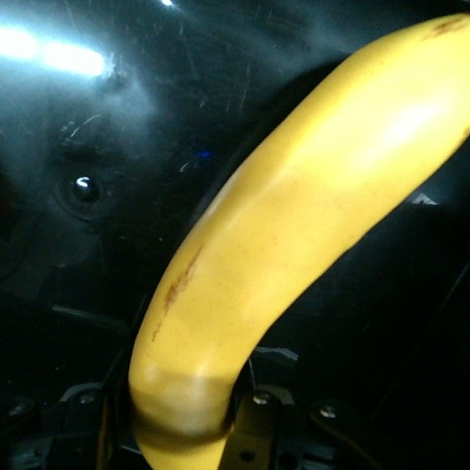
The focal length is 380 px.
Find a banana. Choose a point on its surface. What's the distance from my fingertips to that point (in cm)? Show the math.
Where the fingertips would meet: pixel (184, 382), depth: about 16.4 cm
Banana: pixel (303, 235), depth: about 9.9 cm
Forward = object depth - fingertip depth = 9.9 - 16.4 = -6.5 cm
Right of the fingertips: about 3.5 cm
Down from the fingertips: about -6.3 cm
Distance = sqrt(forward^2 + right^2 + down^2) = sqrt((-6.5)^2 + 3.5^2 + (-6.3)^2) = 9.7 cm
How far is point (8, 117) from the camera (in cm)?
13.6
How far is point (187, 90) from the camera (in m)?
0.13
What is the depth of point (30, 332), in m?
0.16
